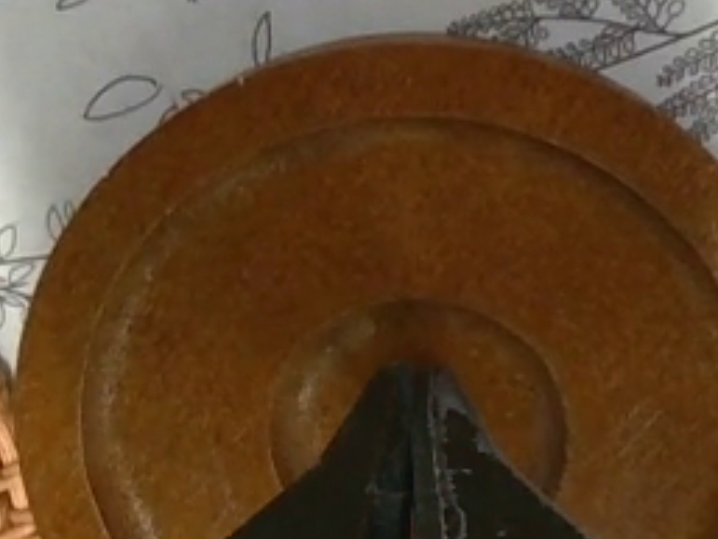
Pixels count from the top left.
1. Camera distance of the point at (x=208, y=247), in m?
0.145 m
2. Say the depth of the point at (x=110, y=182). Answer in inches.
5.6 in
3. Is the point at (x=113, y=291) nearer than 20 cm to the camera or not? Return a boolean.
true
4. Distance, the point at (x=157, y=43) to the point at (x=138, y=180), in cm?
1.9 cm
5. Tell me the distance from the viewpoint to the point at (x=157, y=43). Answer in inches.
5.7 in
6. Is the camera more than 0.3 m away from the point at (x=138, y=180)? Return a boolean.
false
